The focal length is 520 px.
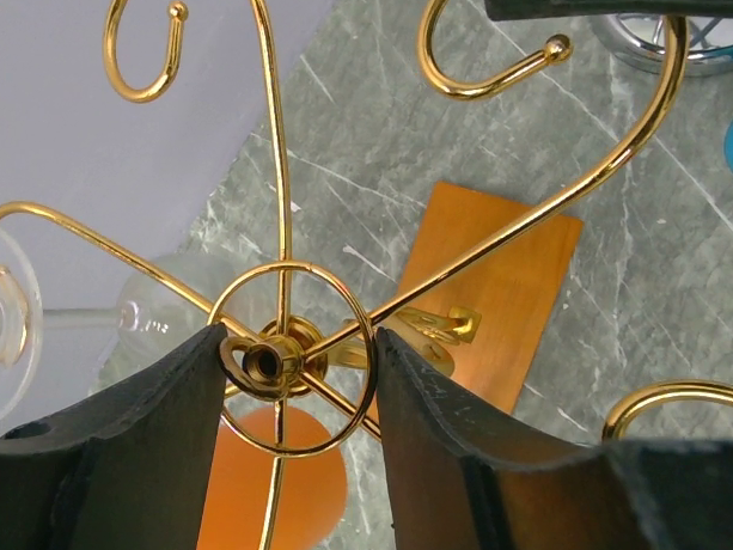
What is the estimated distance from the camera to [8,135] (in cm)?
34.3

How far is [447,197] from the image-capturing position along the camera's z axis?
0.451 m

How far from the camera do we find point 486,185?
0.452 meters

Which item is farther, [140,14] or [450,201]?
[450,201]

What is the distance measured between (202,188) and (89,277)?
0.473 feet

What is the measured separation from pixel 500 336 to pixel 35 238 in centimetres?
39.2

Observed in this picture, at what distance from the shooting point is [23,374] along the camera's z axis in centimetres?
17.2

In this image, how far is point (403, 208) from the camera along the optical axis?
0.473 meters

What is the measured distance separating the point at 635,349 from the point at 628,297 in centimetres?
4.0

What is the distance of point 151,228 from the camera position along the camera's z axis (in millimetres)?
505

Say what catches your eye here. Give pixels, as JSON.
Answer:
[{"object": "clear stemmed wine glass", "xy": [72, 313]}, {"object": "gold wire wine glass rack", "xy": [532, 217]}]

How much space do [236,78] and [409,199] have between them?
19.8 centimetres

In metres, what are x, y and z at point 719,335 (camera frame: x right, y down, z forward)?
(0.254, 0.044, 0.393)

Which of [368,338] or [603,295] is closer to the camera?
[368,338]

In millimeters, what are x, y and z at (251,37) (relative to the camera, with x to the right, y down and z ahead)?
(-104, -215, 460)

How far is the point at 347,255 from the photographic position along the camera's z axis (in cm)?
48.7

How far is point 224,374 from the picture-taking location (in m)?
0.140

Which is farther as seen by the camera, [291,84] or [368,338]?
[291,84]
